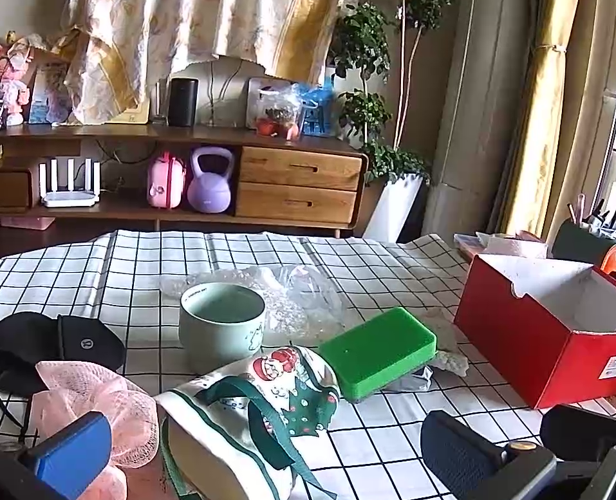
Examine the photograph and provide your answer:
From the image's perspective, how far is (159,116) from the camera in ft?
6.47

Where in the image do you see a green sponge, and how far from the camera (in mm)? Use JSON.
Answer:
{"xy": [376, 351], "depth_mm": 464}

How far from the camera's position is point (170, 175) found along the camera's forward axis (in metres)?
1.80

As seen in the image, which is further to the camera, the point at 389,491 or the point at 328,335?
the point at 328,335

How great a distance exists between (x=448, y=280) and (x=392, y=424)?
0.40 metres

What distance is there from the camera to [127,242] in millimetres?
742

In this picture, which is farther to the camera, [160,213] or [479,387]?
[160,213]

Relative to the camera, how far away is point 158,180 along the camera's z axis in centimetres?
179.3

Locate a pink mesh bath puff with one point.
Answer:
(92, 398)

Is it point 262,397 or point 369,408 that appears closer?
point 262,397

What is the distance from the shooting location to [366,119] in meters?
2.01

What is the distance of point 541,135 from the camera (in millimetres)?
1775

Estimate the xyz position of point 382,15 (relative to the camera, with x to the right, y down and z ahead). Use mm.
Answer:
(322, -983, 1841)

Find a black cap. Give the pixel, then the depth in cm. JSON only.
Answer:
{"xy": [47, 348], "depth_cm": 42.4}

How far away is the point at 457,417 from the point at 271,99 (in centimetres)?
163.4

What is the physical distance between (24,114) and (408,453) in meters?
2.06

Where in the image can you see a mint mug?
[221, 322]

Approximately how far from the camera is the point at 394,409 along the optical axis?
1.527ft

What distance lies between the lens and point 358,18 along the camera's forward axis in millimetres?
1780

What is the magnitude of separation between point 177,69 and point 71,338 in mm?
1615

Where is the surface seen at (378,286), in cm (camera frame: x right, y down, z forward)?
(10.8, 5.4, 73.5)
